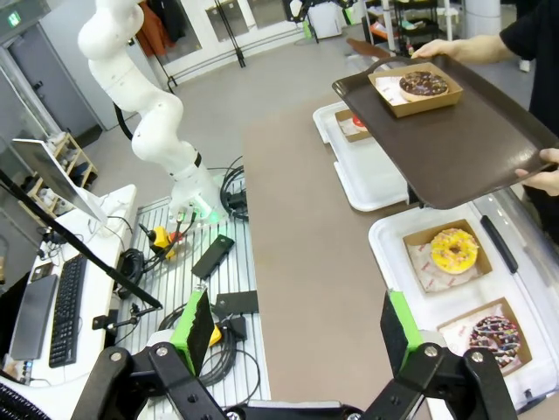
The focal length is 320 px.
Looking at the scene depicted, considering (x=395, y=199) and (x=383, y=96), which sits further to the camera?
(x=395, y=199)

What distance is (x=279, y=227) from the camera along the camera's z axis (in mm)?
738

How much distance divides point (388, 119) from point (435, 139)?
3.84 inches

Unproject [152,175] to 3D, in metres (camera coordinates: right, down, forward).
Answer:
(-1.197, -0.391, 2.800)

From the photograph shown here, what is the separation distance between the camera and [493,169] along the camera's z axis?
0.379 meters

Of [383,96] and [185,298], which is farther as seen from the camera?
[185,298]

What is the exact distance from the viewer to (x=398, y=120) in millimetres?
502

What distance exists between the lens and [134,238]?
3.669 ft

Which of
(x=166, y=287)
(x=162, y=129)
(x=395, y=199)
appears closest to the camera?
(x=395, y=199)

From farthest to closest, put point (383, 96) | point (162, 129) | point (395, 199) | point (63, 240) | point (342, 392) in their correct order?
point (63, 240), point (162, 129), point (395, 199), point (383, 96), point (342, 392)

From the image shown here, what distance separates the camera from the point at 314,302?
0.594 m

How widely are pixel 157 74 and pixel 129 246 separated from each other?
145.94 inches

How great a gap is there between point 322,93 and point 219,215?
2129 mm

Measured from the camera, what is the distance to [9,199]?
2112 mm

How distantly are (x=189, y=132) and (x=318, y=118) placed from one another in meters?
2.360

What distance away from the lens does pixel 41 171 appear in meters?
0.921

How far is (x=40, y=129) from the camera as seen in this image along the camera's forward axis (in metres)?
3.360

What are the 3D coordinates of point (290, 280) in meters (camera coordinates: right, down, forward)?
(0.022, 0.130, 0.642)

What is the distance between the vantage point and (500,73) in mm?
2284

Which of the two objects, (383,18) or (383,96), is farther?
(383,18)

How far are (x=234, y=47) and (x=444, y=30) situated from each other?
2.576 metres

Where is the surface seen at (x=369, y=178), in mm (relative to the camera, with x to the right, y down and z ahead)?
(217, -92, 744)

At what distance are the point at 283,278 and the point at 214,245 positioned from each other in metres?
0.362
